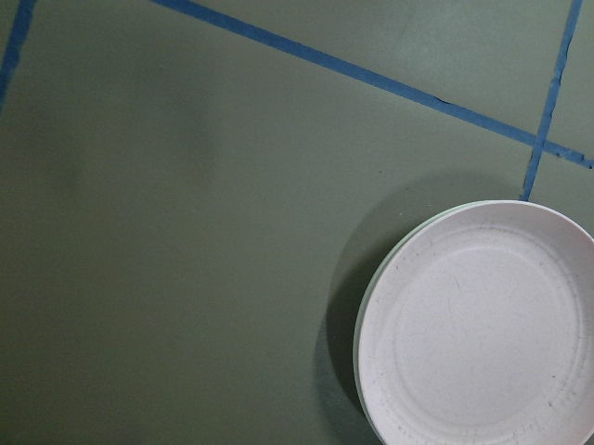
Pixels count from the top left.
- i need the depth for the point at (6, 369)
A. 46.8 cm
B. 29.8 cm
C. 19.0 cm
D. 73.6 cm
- B. 29.8 cm
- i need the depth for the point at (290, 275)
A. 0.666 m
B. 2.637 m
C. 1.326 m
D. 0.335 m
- D. 0.335 m
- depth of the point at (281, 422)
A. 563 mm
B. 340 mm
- B. 340 mm
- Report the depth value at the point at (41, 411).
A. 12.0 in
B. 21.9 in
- A. 12.0 in
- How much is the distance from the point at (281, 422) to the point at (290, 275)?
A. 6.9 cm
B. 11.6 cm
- B. 11.6 cm
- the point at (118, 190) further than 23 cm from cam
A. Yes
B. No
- A. Yes
